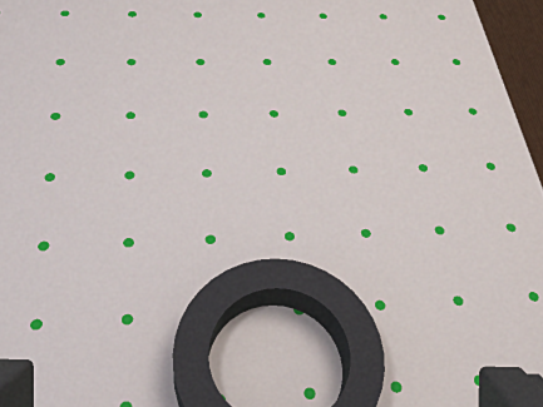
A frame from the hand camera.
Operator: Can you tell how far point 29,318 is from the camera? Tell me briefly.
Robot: From where the picture was taken, point 29,318 is about 0.397m away.
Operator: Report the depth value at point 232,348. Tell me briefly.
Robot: From the lens, point 232,348 is about 0.400m away.
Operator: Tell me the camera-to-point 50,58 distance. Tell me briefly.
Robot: From the viewpoint of this photo, point 50,58 is 0.500m away.
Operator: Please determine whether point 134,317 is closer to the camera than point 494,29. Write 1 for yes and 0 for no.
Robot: 1
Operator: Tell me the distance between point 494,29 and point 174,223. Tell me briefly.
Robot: Measured point to point, point 494,29 and point 174,223 are 1.698m apart.
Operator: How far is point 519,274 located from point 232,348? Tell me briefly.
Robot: The distance of point 519,274 from point 232,348 is about 0.189m.
